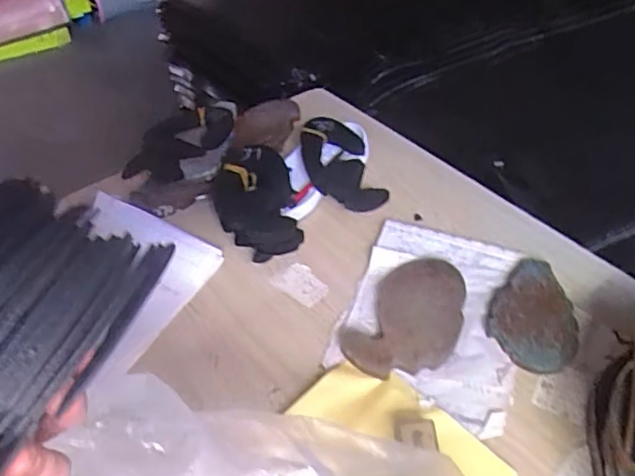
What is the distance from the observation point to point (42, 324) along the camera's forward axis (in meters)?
0.217

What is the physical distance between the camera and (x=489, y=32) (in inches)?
47.20

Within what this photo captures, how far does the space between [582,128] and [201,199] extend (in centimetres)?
59.3

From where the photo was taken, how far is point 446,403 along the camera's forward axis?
0.571 metres

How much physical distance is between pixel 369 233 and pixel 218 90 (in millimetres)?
898

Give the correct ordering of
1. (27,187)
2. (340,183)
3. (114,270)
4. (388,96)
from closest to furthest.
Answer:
1. (114,270)
2. (27,187)
3. (340,183)
4. (388,96)

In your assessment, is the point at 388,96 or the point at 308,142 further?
the point at 388,96

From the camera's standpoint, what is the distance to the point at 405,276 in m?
0.678

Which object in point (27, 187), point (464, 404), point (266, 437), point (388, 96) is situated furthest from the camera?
point (388, 96)

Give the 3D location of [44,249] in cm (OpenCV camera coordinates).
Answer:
(-11.8, 0.5, 23.4)

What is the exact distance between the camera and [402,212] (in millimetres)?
781

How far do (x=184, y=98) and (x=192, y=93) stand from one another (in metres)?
0.059

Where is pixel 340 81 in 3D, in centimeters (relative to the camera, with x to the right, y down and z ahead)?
(4.8, -32.7, 113.3)

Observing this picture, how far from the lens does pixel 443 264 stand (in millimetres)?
686

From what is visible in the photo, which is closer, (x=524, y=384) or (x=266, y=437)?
(x=266, y=437)

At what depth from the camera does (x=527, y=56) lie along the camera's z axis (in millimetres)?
1207

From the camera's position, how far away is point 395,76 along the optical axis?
1163 mm

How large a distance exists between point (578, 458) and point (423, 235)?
325 mm

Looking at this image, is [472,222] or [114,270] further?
[472,222]

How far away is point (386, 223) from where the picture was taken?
29.87 inches

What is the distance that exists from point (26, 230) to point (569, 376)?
563 mm

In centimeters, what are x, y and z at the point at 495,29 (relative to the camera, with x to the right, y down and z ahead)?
(39.1, -45.8, 119.2)

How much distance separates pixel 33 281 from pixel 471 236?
24.08 inches
